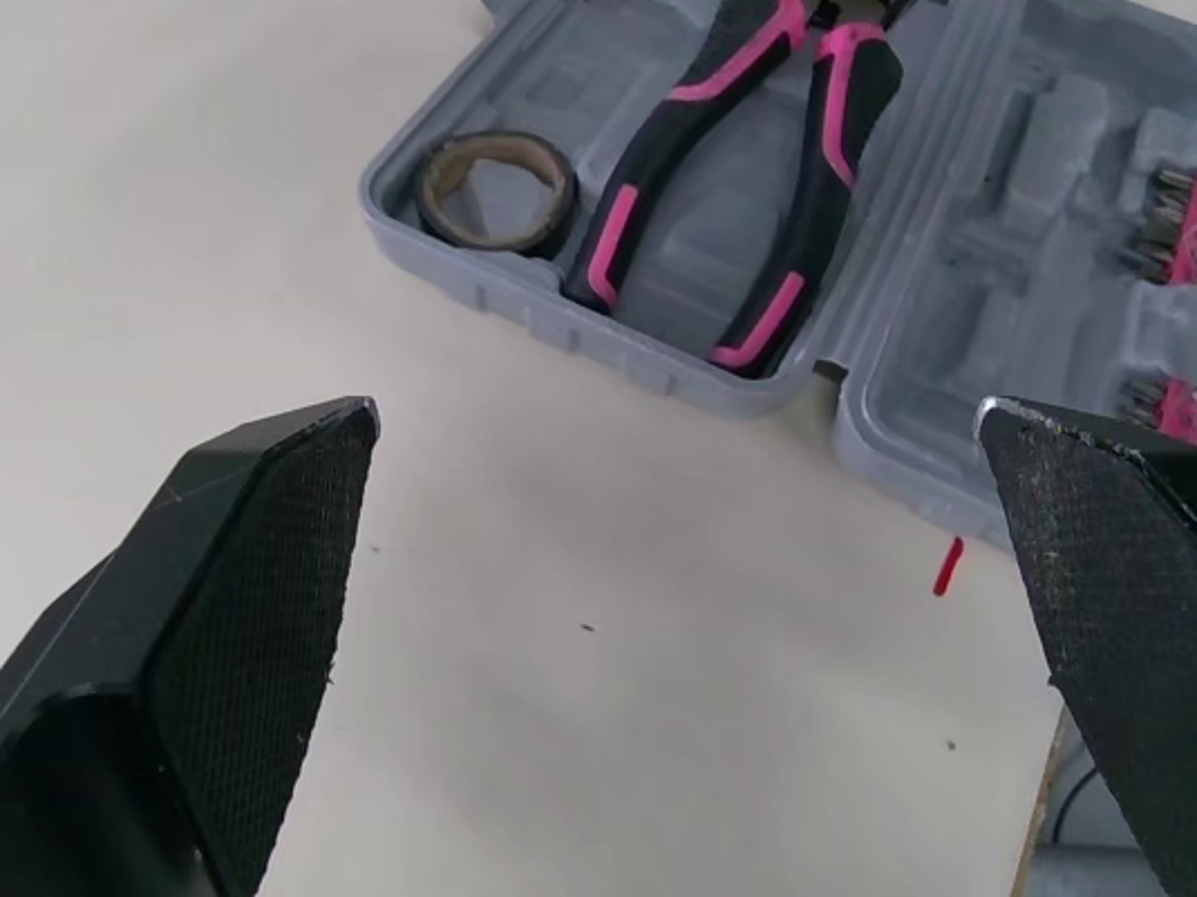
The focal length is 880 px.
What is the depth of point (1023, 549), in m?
0.094
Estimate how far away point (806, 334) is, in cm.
20.7
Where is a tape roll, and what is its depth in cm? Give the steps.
Position in the image: (446, 171)
Edge pixels: (417, 182), (575, 199)
Size in the image = sqrt((575 - 417)^2 + (199 - 182)^2) = 159 px
True size ≈ 4.1 cm
Depth = focal length * true size / size in the image = 880 * 4.1 / 159 = 22.7 cm
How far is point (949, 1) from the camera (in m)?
0.283
